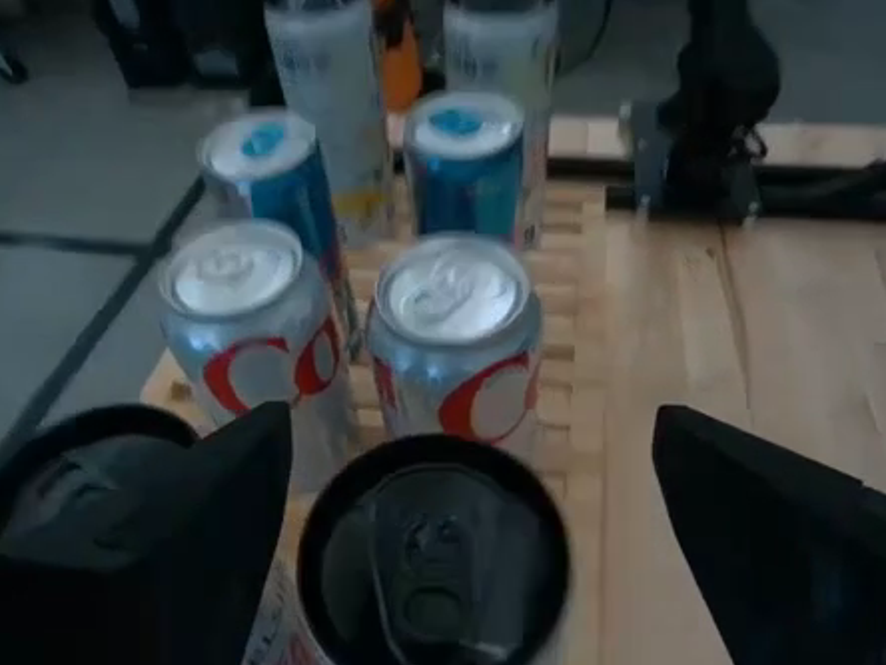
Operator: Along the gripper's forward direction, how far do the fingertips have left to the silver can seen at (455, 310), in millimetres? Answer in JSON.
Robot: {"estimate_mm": 110}
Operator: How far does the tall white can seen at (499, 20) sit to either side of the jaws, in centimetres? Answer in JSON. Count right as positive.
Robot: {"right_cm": 2.1}
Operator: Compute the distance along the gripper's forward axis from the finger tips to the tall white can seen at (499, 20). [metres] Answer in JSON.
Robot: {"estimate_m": 0.235}
